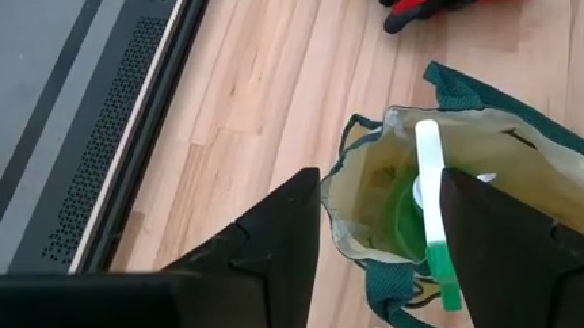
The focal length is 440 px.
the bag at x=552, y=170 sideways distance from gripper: 4 inches to the right.
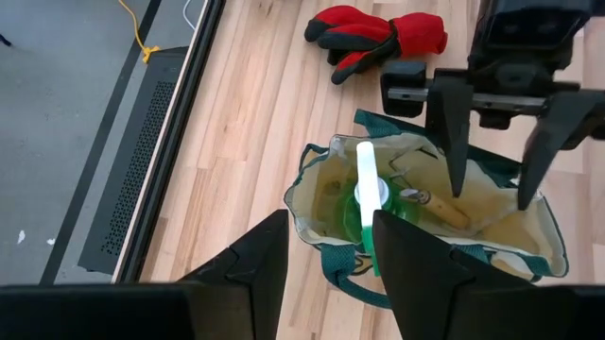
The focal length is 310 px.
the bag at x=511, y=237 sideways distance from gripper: 6 inches to the right.
